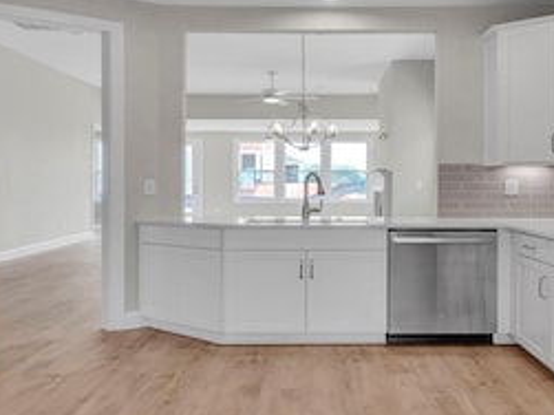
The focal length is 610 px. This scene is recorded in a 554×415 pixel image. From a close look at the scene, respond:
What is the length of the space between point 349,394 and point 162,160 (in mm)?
2369

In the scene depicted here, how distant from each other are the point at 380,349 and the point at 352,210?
8.35 metres

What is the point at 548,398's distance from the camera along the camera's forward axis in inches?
120

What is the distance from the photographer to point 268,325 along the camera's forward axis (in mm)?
4101

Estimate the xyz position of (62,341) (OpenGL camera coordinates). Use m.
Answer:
(-1.43, -0.89, -4.37)

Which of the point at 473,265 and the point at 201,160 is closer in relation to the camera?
the point at 473,265

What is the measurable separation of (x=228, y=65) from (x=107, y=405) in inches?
207

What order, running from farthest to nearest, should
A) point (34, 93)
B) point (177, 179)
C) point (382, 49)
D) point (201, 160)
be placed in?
point (201, 160)
point (34, 93)
point (382, 49)
point (177, 179)

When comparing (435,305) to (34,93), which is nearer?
(435,305)

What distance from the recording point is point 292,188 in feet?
40.8

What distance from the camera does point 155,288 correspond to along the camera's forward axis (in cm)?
453

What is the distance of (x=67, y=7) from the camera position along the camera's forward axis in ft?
14.3

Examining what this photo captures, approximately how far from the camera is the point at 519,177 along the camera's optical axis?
4456mm

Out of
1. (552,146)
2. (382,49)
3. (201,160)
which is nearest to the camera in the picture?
(552,146)

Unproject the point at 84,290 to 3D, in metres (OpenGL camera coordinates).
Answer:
(-1.84, -0.79, -6.20)

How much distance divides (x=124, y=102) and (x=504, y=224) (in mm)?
2856

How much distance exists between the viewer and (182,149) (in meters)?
4.72

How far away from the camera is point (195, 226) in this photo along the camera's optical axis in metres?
4.24

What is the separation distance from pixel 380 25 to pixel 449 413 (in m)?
2.89

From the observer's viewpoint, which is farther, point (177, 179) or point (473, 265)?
point (177, 179)

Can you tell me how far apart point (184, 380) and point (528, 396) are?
72.0 inches

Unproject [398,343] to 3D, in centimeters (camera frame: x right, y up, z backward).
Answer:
(82, -89, -405)

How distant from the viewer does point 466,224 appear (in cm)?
403
